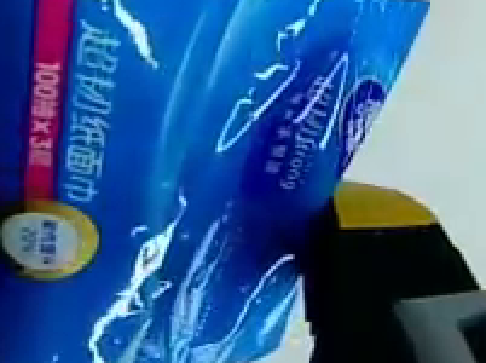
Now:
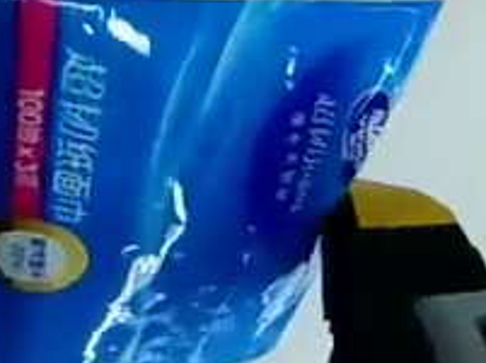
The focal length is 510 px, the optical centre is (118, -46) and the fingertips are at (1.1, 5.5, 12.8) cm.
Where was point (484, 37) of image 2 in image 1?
[475, 38]
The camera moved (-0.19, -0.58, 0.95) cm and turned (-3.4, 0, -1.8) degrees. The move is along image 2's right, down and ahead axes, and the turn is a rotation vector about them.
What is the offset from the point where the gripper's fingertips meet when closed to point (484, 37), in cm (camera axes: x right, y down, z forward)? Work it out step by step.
In image 1: (475, 38)
Lens distortion: too large to triangulate
Estimated depth: about 19.3 cm
Right of the camera: about 17.3 cm
Down from the camera: about 3.9 cm
Offset = (right, down, depth) - fingertips = (17.3, 3.9, 19.3) - (1.1, 5.5, 12.8) = (16.2, -1.6, 6.5) cm
Between the fingers? no
